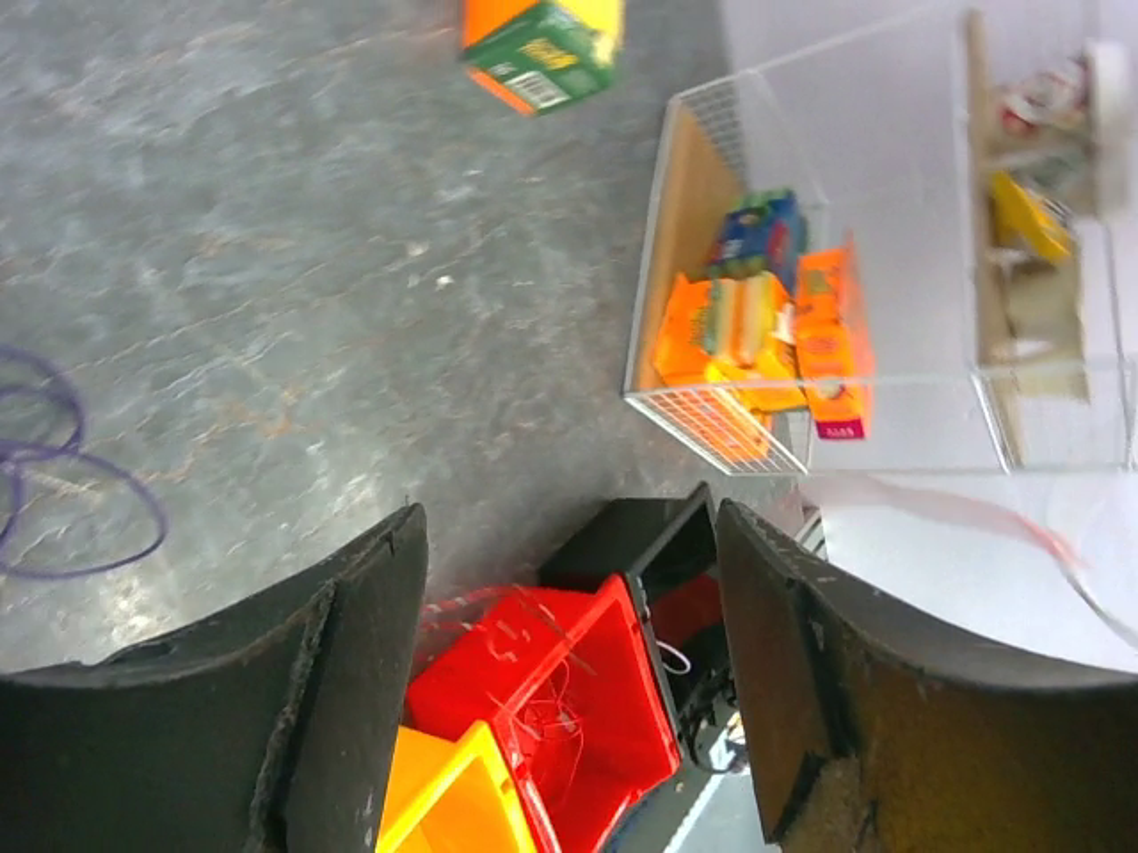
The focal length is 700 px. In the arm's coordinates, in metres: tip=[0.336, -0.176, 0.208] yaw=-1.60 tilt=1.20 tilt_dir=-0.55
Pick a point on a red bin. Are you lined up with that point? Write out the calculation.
Red bin: pixel (536, 679)
Going straight down, the gripper lands at: (162, 502)
Error right in the picture ≈ 0.140 m
Error up in the picture ≈ -0.088 m
Picture right, in the arm's axes = (cos(yaw), sin(yaw)) = (cos(-1.60), sin(-1.60)) = (-0.029, -1.000)
Picture up, in the arm's axes = (-sin(yaw), cos(yaw)) = (1.000, -0.029)
Move = error right × picture right + error up × picture up = 0.140 × (-0.029, -1.000) + (-0.088) × (1.000, -0.029) = (-0.092, -0.137) m
Goal = tip + move = (0.336, -0.176) + (-0.092, -0.137) = (0.244, -0.313) m
Distance to move = √((-0.092)² + (-0.137)²) = 0.165 m
Lined up (within 0.02 m)? 0.165 ≥ 0.02, so no
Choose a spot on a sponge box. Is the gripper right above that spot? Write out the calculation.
Sponge box: pixel (543, 54)
Going straight down, the gripper lands at: (162, 502)
Error right in the picture ≈ 0.183 m
Error up in the picture ≈ 0.261 m
Picture right, in the arm's axes = (cos(yaw), sin(yaw)) = (cos(-1.60), sin(-1.60)) = (-0.029, -1.000)
Picture up, in the arm's axes = (-sin(yaw), cos(yaw)) = (1.000, -0.029)
Move = error right × picture right + error up × picture up = 0.183 × (-0.029, -1.000) + 0.261 × (1.000, -0.029) = (0.256, -0.191) m
Goal = tip + move = (0.336, -0.176) + (0.256, -0.191) = (0.592, -0.367) m
Distance to move = √(0.256² + (-0.191)²) = 0.319 m
Lined up (within 0.02 m)? 0.319 ≥ 0.02, so no
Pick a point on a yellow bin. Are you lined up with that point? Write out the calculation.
Yellow bin: pixel (459, 804)
Going straight down, the gripper lands at: (162, 502)
Error right in the picture ≈ 0.117 m
Error up in the picture ≈ -0.147 m
Picture right, in the arm's axes = (cos(yaw), sin(yaw)) = (cos(-1.60), sin(-1.60)) = (-0.029, -1.000)
Picture up, in the arm's axes = (-sin(yaw), cos(yaw)) = (1.000, -0.029)
Move = error right × picture right + error up × picture up = 0.117 × (-0.029, -1.000) + (-0.147) × (1.000, -0.029) = (-0.150, -0.113) m
Goal = tip + move = (0.336, -0.176) + (-0.150, -0.113) = (0.186, -0.289) m
Distance to move = √((-0.150)² + (-0.113)²) = 0.188 m
Lined up (within 0.02 m)? 0.188 ≥ 0.02, so no
